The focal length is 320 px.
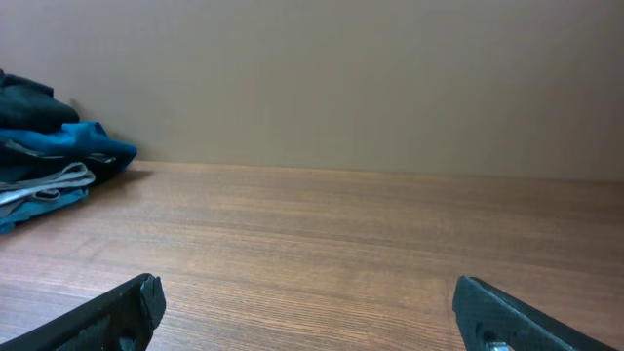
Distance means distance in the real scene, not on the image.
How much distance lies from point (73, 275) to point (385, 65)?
0.538m

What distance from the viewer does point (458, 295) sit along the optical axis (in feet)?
0.312

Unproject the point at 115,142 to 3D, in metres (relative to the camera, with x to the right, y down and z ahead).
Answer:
(-0.376, -0.062, 0.611)

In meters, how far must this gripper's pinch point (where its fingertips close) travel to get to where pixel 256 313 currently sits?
0.254

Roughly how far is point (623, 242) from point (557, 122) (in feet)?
0.691

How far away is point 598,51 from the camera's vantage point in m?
0.461

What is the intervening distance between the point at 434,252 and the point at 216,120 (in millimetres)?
472

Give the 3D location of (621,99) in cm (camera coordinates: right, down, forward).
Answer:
(47.9, -11.4, 48.1)

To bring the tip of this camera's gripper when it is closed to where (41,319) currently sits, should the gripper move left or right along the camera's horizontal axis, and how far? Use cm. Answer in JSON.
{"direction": "left", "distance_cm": 27.7}

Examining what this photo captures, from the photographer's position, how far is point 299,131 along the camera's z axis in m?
0.615

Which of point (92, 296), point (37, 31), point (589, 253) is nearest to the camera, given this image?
point (92, 296)

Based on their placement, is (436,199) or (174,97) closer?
(436,199)

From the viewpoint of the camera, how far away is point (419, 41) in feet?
1.652

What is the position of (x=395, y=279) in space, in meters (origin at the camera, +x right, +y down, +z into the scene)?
(0.097, 0.117, 0.354)

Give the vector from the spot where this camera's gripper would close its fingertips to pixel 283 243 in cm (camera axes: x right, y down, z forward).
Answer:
(-3.4, 5.7, 32.9)

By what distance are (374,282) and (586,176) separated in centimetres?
46.5

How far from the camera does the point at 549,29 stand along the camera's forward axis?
0.461m

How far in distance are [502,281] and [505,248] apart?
0.065 meters

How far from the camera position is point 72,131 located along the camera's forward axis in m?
0.531

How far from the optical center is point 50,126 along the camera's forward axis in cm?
54.2

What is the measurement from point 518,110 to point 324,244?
394mm

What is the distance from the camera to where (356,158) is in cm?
61.6

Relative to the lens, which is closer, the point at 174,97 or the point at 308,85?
the point at 308,85

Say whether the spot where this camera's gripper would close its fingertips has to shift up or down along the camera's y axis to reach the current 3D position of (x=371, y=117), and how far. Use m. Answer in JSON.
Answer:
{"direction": "up", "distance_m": 0.138}

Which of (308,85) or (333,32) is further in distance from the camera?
(308,85)

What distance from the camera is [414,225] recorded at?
44.4cm

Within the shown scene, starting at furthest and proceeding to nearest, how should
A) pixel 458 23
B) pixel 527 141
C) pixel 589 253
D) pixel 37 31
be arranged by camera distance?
pixel 37 31, pixel 527 141, pixel 458 23, pixel 589 253
